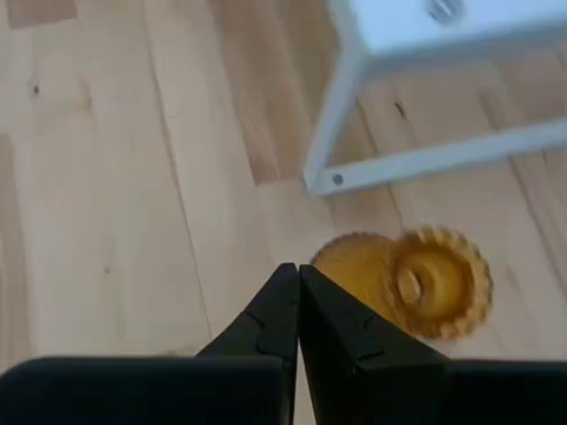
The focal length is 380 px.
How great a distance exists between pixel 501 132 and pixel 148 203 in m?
0.22

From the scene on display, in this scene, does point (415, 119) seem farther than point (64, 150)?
Yes

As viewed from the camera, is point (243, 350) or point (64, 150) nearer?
point (243, 350)

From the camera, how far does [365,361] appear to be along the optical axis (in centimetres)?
5.7

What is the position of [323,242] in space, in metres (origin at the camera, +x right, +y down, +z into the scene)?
(0.022, 0.017, 0.219)

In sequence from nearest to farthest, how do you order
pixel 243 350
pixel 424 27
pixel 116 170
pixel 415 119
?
pixel 243 350 < pixel 424 27 < pixel 116 170 < pixel 415 119

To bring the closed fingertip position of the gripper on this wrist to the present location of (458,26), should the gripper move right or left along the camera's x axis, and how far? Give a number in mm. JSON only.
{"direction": "right", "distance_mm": 41}

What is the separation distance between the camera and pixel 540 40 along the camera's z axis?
0.11 metres

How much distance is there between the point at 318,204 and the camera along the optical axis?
0.736 ft

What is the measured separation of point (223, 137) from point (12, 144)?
0.13 m

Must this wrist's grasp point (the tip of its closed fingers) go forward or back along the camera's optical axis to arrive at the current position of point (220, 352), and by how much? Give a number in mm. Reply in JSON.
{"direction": "back", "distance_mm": 51}

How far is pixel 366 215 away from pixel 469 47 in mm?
127

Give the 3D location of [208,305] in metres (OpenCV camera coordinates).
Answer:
(-0.041, 0.050, 0.206)

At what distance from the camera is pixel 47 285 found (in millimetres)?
202

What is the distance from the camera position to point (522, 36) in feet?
0.35

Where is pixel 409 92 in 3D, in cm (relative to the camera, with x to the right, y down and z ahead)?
(8.0, -7.7, 25.1)

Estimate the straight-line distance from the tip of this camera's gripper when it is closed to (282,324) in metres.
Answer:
0.04

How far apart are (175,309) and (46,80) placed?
168mm

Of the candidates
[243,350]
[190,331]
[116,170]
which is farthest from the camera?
[116,170]

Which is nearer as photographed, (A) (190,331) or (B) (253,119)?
(A) (190,331)

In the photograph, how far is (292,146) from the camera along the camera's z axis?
0.23 m

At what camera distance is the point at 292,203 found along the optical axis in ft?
0.73

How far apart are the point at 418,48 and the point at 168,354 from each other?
18.1 centimetres

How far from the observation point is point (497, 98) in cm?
25.4

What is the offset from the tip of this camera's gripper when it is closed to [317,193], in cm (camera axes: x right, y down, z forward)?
(1.5, -3.0, 11.2)

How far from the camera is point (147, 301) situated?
20.4 cm

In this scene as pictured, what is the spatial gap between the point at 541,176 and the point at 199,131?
0.691 ft
